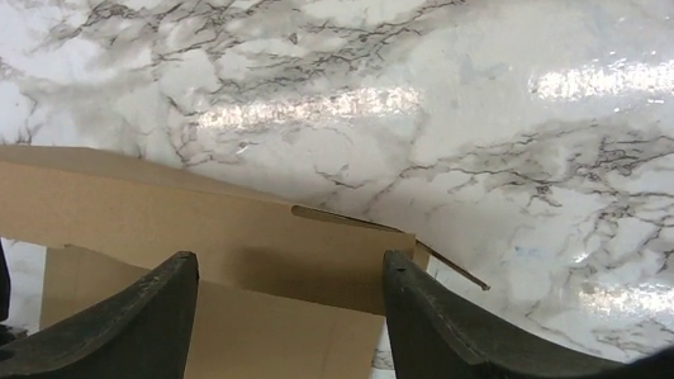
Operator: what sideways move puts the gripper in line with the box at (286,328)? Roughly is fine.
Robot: It comes to 7mm left.
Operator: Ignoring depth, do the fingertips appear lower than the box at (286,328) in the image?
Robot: No.
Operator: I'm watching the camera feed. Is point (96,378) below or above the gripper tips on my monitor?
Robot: In the frame, point (96,378) is below the gripper tips.
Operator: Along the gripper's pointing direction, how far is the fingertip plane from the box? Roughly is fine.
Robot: Approx. 56mm.
